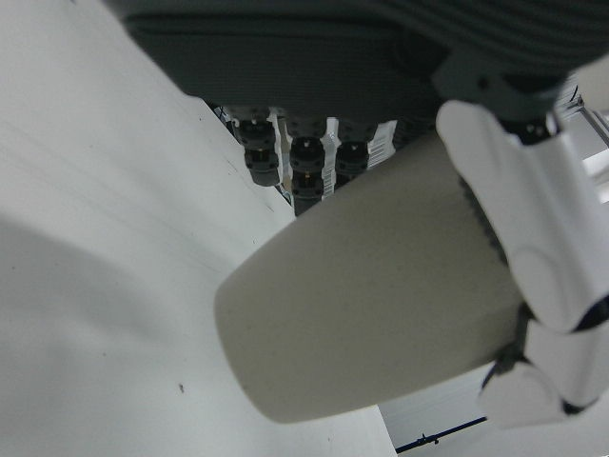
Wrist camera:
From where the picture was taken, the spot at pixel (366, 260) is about 11.1 cm away.
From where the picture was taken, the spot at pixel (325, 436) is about 61.5 cm away.
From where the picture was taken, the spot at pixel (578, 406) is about 8.5 cm away.
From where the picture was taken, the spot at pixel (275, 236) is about 13.4 cm away.
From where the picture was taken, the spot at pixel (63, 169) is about 31.1 cm away.
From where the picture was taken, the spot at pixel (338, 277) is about 11.4 cm away.
